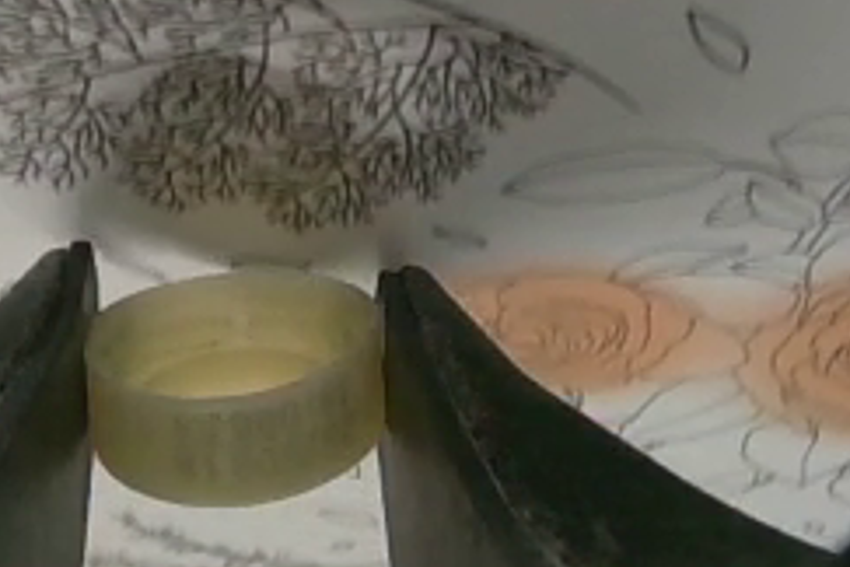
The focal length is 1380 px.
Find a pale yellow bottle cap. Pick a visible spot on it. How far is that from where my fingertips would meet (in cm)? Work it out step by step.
Where the fingertips would meet: at (239, 287), depth ≈ 14.9 cm
Pale yellow bottle cap: at (236, 379), depth ≈ 13.7 cm
Ahead = object depth − fingertip depth = 13.7 − 14.9 = -1.2 cm
Right of the fingertips ≈ 0.0 cm
Down from the fingertips ≈ 0.8 cm
Distance = √(ahead² + right² + down²) = √((-1.2)² + 0.0² + 0.8²) = 1.4 cm
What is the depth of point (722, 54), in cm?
11.7
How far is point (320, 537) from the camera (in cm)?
21.1
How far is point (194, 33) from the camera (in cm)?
12.3
